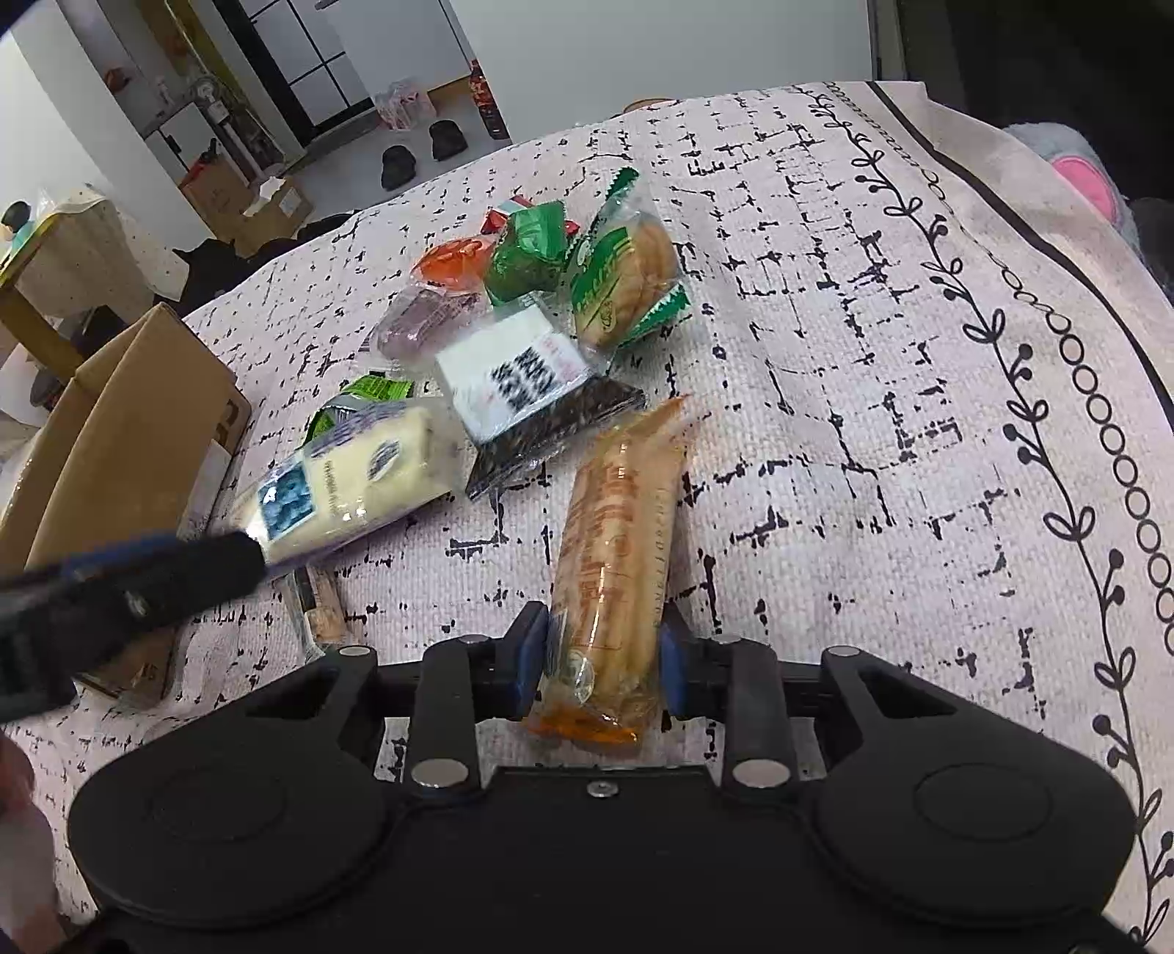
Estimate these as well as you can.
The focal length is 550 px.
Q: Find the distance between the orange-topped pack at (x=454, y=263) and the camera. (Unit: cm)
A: The camera is 25.6 cm from the orange-topped pack at (x=454, y=263).
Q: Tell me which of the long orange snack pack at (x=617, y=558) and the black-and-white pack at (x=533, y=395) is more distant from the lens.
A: The black-and-white pack, it's more distant.
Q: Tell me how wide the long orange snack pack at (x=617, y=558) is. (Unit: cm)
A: That'd be about 2.8 cm.
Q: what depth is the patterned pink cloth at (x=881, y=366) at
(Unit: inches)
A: 6.8 in from the camera.
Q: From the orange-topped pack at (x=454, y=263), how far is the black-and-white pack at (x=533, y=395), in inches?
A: roughly 4.6 in
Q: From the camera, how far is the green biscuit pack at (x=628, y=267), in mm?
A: About 186 mm from the camera.
